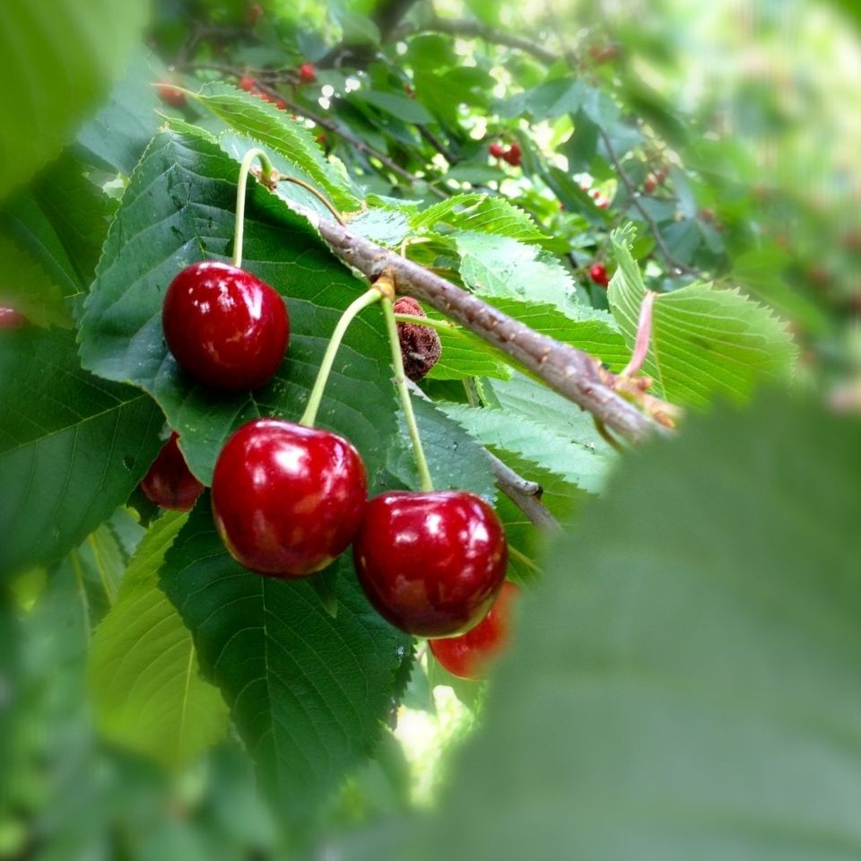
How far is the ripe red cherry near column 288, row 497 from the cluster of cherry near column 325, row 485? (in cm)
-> 0.7 cm
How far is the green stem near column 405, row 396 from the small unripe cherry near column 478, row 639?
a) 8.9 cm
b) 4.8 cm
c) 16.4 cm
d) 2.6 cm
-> b
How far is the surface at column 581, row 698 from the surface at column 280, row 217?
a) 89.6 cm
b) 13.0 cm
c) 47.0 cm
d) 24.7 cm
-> b
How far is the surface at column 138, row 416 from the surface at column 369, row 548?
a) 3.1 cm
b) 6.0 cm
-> b
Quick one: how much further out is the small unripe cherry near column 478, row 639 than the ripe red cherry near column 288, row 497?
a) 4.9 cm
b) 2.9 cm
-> a
